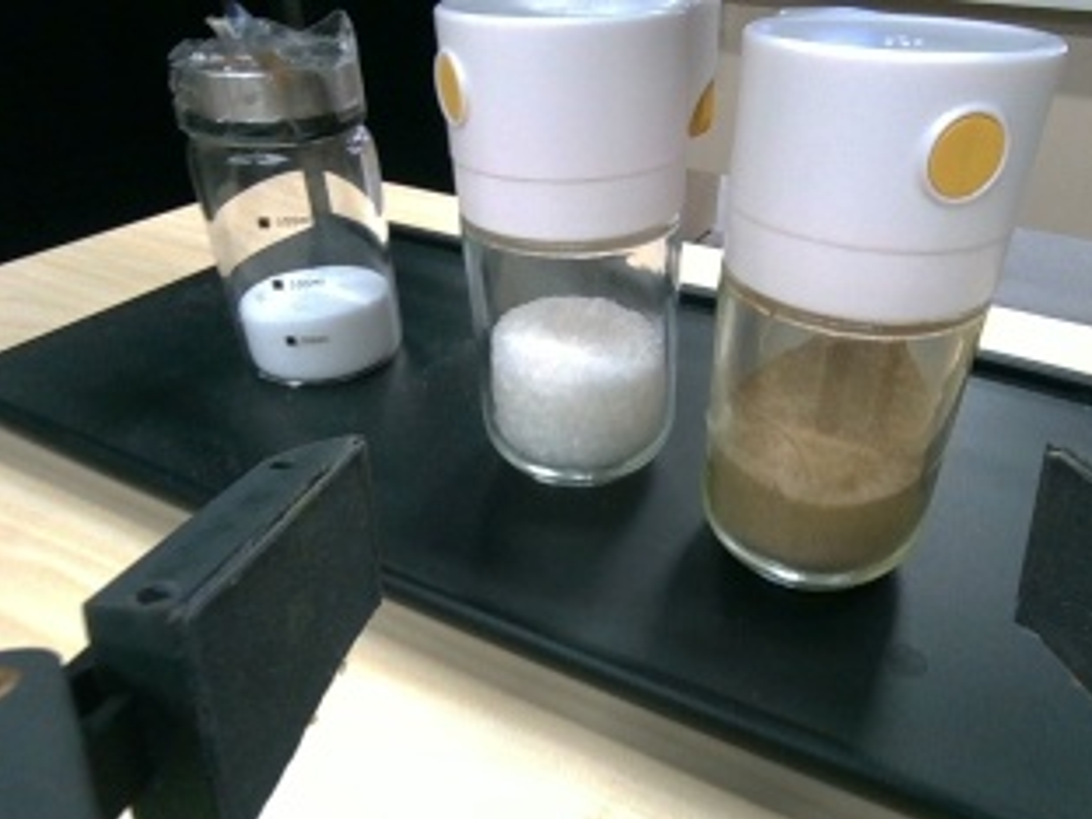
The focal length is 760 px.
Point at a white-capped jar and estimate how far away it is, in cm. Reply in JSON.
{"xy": [890, 99], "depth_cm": 12.8}
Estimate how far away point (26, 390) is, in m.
0.27
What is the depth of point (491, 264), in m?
0.19
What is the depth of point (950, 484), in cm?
23.9
